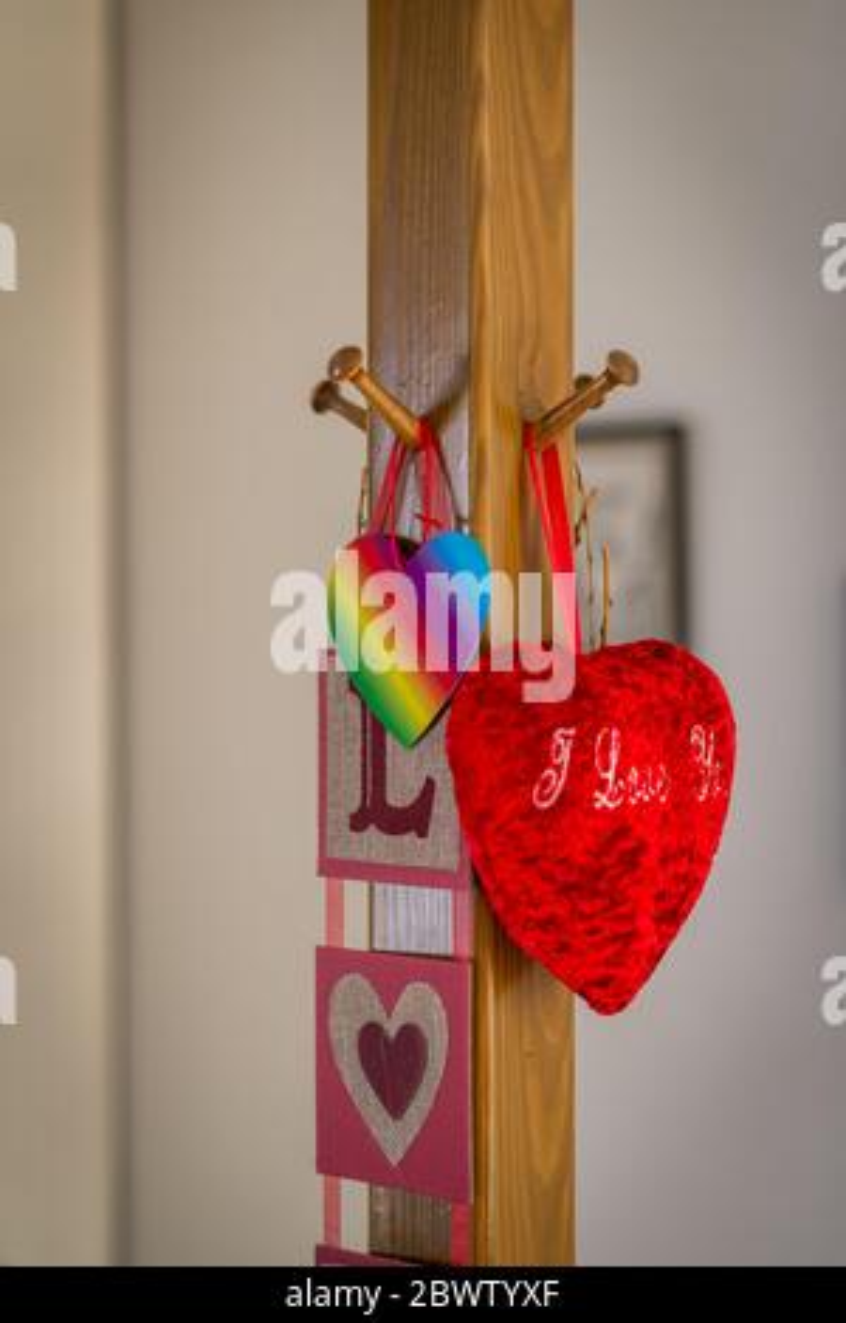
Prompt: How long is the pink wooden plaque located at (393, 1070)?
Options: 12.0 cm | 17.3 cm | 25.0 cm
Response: 12.0 cm

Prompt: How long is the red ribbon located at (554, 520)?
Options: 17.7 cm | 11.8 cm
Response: 11.8 cm

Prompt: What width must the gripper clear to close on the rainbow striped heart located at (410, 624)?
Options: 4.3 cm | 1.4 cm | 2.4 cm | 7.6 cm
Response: 7.6 cm

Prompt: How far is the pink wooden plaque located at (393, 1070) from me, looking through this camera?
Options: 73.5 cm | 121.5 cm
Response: 121.5 cm

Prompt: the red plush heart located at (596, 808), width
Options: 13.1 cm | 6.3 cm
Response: 13.1 cm

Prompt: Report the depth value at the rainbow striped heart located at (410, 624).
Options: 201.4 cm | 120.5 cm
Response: 120.5 cm

